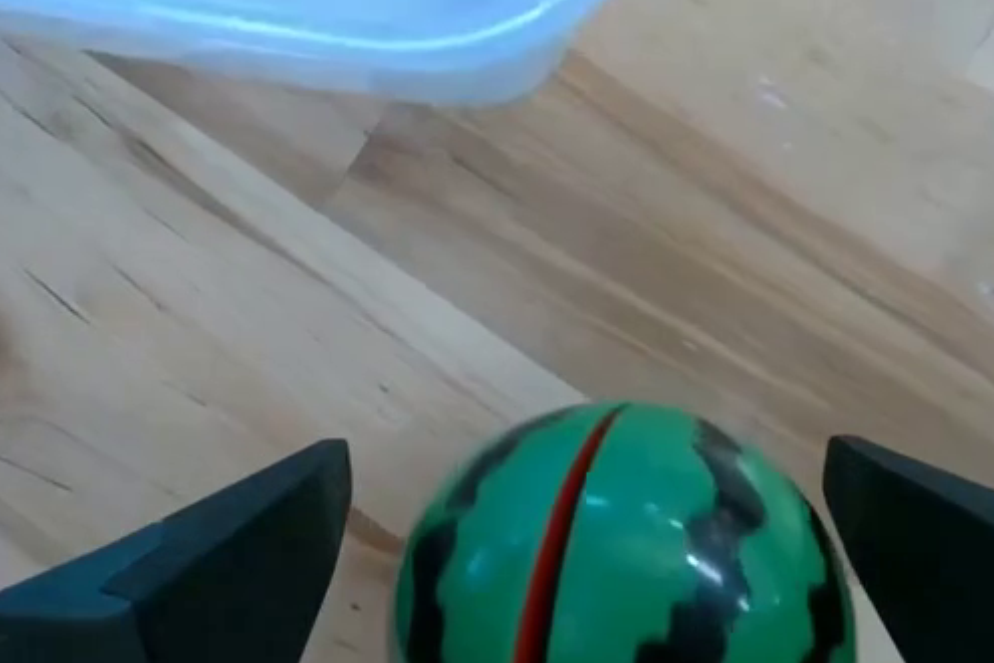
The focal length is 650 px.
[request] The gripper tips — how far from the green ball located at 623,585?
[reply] Something like 3.9 cm.
